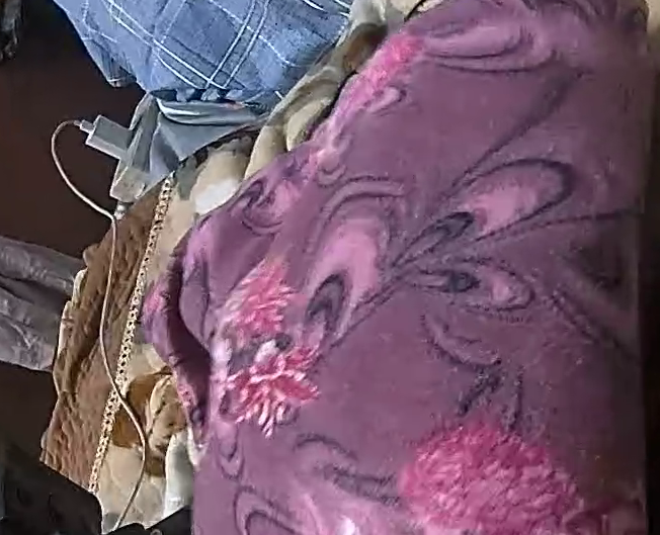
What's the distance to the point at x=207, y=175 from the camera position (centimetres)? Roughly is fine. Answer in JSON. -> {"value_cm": 53}
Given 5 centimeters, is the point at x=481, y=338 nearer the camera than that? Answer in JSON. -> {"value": false}
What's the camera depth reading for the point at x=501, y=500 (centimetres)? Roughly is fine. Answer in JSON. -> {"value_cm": 8}
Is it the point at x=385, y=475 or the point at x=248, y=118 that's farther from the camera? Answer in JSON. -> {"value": "point at x=248, y=118"}
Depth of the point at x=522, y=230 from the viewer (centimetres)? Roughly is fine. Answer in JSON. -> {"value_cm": 10}
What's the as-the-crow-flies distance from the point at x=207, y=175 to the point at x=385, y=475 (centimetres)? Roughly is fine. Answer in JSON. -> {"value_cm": 47}
